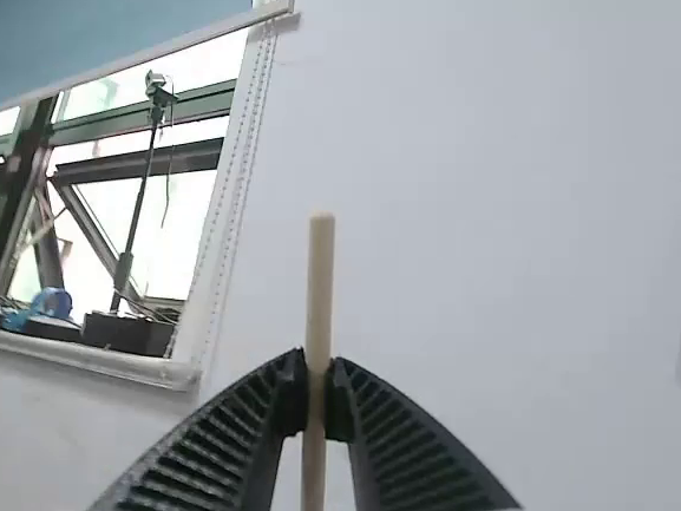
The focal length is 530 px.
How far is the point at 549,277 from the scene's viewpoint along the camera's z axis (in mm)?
469

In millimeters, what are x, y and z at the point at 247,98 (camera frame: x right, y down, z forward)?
(-131, -221, 754)

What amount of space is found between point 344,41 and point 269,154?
6.69 inches

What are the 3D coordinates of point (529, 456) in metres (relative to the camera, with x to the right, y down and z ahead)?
(0.158, 0.168, 0.442)

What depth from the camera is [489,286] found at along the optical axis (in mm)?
496

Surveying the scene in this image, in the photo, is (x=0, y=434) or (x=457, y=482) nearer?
(x=457, y=482)

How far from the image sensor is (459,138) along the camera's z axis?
55.3cm

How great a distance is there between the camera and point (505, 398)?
464 mm

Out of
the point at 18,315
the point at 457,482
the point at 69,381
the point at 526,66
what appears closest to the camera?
the point at 457,482

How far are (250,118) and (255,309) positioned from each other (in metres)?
0.27

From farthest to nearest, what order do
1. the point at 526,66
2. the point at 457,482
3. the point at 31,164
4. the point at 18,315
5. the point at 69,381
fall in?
the point at 31,164 → the point at 18,315 → the point at 69,381 → the point at 526,66 → the point at 457,482

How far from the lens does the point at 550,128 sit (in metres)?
0.50

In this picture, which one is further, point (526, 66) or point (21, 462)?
point (21, 462)

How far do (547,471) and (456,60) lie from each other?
0.42 metres

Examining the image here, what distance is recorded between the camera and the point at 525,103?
522mm

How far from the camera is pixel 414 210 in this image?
0.56 metres

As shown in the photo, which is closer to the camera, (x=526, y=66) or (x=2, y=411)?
(x=526, y=66)

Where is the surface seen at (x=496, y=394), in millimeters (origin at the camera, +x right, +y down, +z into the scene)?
(138, 123, 468)

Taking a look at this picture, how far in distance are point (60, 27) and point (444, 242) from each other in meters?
0.99

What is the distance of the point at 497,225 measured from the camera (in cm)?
50.6

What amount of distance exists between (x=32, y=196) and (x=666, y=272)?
1.17 m

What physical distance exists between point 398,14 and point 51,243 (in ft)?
2.75

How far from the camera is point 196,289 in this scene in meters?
0.70
